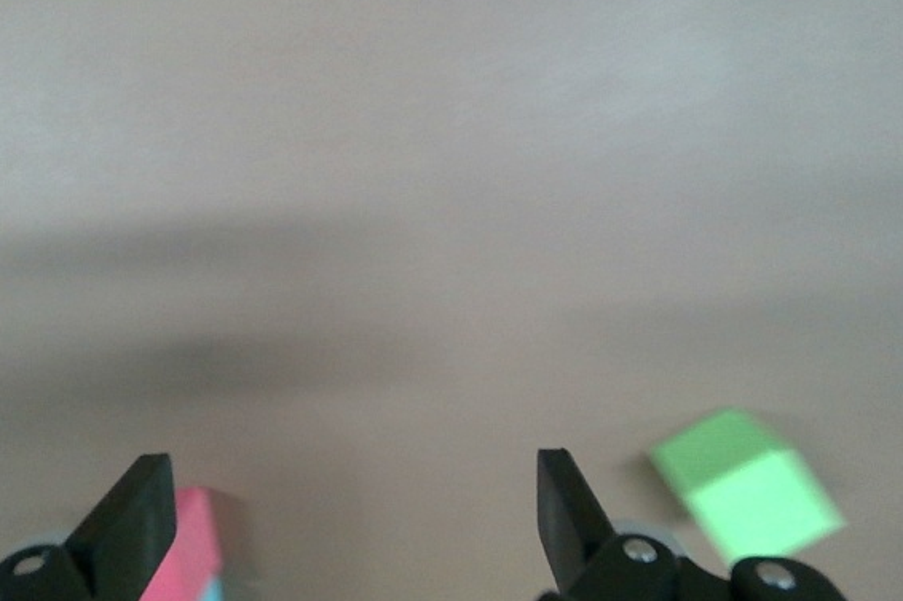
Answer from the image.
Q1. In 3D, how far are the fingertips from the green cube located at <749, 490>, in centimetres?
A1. 29.3

